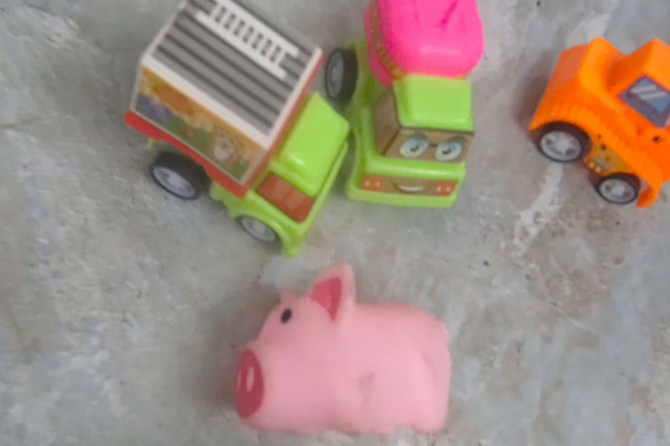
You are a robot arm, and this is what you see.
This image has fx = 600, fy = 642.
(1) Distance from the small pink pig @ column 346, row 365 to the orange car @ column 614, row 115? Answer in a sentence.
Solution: It's about 10.9 cm.
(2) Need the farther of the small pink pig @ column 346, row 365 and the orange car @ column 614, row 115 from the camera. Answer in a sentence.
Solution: The orange car is more distant.
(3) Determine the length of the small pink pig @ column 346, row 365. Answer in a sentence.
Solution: I'd say 4.2 cm.
